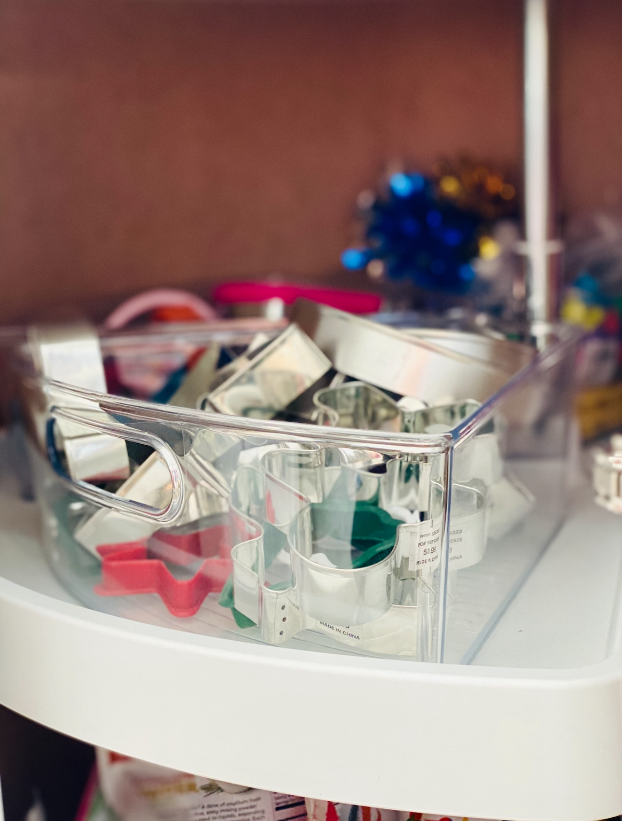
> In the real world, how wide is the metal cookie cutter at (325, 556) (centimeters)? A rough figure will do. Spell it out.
eight centimetres
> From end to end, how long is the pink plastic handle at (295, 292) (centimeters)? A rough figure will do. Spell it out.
ten centimetres
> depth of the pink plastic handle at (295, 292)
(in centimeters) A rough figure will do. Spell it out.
eighty centimetres
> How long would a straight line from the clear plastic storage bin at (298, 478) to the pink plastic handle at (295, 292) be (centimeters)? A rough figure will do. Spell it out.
thirty centimetres
